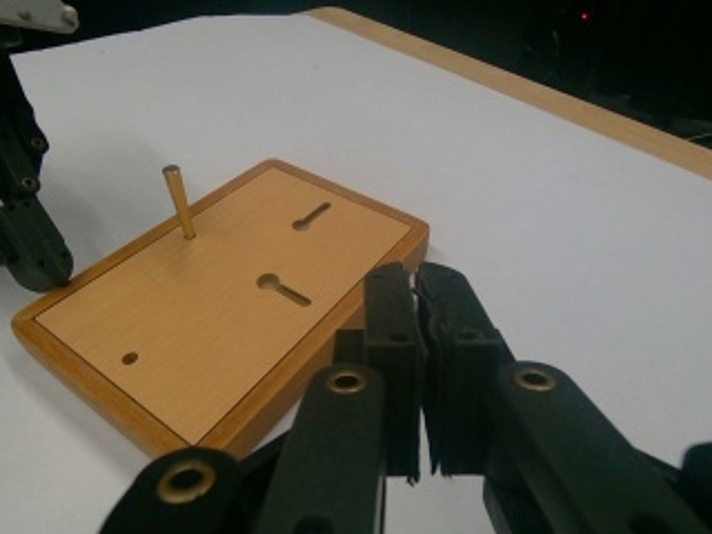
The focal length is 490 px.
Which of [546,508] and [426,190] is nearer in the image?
[546,508]

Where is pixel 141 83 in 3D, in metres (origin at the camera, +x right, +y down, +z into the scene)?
(-0.188, -0.161, 0.426)

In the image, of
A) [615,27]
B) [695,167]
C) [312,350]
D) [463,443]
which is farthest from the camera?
[615,27]

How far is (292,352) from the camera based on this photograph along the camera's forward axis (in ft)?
0.663

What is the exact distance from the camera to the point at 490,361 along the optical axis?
0.074 m

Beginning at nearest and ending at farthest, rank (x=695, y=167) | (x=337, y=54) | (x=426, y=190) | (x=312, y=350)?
(x=312, y=350), (x=426, y=190), (x=695, y=167), (x=337, y=54)

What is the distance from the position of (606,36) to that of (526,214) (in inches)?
64.85

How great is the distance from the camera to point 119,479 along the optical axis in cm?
18.4

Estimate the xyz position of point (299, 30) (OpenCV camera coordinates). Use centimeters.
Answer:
(-6.3, -26.5, 54.0)

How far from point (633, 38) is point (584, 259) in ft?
5.853

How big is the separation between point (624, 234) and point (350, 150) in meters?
0.194

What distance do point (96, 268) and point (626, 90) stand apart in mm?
1993

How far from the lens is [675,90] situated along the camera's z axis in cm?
164.6

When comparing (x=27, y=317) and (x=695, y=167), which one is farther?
(x=695, y=167)

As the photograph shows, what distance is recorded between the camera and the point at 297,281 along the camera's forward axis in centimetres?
23.2

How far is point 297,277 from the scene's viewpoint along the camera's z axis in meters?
0.234

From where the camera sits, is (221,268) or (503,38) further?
(503,38)

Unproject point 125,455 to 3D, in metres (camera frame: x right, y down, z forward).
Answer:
(-0.090, 0.073, 0.190)

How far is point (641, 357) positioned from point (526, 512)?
0.204 m

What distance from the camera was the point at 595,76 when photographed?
1678 mm

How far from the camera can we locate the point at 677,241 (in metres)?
0.293

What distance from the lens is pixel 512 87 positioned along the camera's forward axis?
47.7 cm
